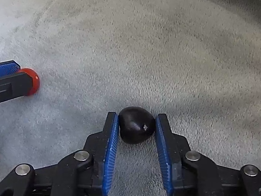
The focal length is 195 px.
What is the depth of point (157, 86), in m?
0.14
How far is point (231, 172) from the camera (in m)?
0.07
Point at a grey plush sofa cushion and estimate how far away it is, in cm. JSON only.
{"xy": [164, 47], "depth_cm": 14.8}
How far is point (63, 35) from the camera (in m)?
0.17
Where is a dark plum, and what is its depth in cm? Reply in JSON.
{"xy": [136, 124], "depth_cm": 11.8}
